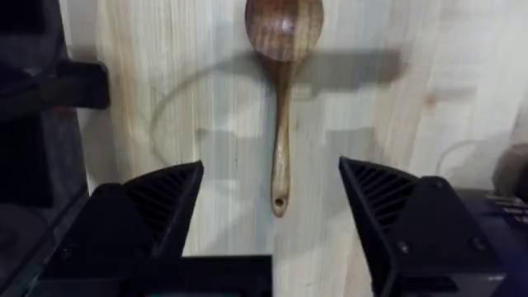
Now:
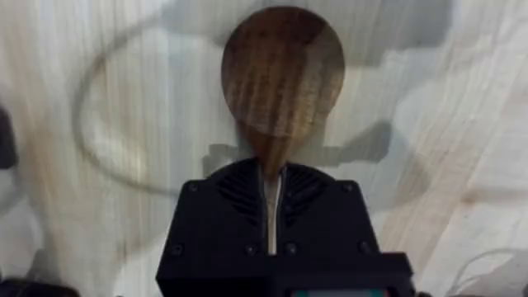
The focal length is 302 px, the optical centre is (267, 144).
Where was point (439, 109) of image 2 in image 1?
[394, 31]
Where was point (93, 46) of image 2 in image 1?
[164, 14]
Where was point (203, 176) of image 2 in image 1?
[237, 102]
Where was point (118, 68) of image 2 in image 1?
[179, 28]
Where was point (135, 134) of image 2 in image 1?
[190, 74]
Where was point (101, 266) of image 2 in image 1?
hidden
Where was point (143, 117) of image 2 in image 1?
[196, 61]
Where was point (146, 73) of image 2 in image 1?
[197, 28]
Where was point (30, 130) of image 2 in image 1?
[121, 79]
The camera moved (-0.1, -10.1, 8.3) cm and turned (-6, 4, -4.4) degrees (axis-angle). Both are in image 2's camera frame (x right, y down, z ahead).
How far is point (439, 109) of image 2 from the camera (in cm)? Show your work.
Same point in image 1: (394, 31)
Lens distortion: small
With the camera's turn undone = (394, 31) rotated by (6, -4, 4.4) degrees = (384, 7)
Disparity in y = 7 - 109 = -102 px
Pixels from centre = 7 - 144 = -137 px
Depth = (focal length * move down - pixels from centre * move ahead) / disparity = (302 * (-10.1) - (-137) * 8.3) / (-102) = (-3050.2 - (-1137.1)) / (-102) = -1913.1 / (-102) = 18.8 cm
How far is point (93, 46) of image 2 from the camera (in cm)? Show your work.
Same point in image 1: (164, 14)
Lens distortion: small
With the camera's turn undone = (164, 14) rotated by (6, -4, 4.4) degrees = (146, -39)
Disparity in y = -39 - 46 = -85 px
Pixels from centre = -39 - 144 = -183 px
Depth = (focal length * move down - pixels from centre * move ahead) / disparity = (302 * (-10.1) - (-183) * 8.3) / (-85) = (-3050.2 - (-1518.9)) / (-85) = -1531.3 / (-85) = 18.0 cm
